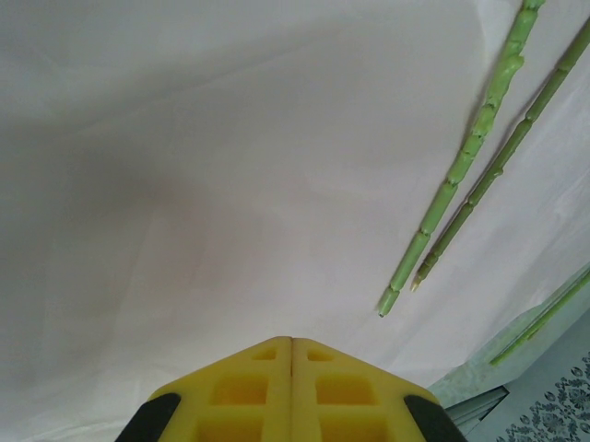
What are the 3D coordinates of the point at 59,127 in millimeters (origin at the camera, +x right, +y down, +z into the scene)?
(-40, -17, 62)

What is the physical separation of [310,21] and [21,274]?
0.257 ft

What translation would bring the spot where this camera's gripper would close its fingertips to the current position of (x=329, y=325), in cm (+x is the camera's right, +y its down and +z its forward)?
(1.6, 0.8, 5.8)

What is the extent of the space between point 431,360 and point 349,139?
0.717ft

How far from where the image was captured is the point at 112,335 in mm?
95

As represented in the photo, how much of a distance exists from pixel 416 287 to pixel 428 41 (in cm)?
11.3

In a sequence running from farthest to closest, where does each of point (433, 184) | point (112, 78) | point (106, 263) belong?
point (433, 184), point (106, 263), point (112, 78)

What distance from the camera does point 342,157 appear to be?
100 mm

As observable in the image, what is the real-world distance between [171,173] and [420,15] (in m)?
0.069

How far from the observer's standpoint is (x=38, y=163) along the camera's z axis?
0.063m

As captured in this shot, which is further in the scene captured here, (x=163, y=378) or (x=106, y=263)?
(x=163, y=378)

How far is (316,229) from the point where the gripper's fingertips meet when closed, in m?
0.038

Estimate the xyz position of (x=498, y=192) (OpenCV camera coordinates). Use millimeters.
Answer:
(93, -14, 159)

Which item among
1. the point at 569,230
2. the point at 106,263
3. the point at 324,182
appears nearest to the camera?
the point at 106,263

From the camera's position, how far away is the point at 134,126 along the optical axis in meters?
0.068

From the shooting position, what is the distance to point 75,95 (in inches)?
2.38

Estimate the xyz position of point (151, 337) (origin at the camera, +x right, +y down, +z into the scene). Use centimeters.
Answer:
(-3.9, 3.2, 10.3)

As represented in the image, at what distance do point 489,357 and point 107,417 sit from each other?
367 millimetres

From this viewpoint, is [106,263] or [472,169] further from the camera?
[472,169]

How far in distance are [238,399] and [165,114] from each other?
2.31 inches

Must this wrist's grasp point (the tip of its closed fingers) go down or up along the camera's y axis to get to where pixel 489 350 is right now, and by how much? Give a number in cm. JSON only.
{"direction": "down", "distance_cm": 8.6}

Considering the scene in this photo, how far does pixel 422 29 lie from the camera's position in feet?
0.291

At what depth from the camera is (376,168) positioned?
0.110 metres

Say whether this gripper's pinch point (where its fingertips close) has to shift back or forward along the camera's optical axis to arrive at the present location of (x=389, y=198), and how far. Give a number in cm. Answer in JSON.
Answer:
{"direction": "forward", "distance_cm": 2.8}

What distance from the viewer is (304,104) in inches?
3.31

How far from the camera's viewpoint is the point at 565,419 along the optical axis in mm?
569
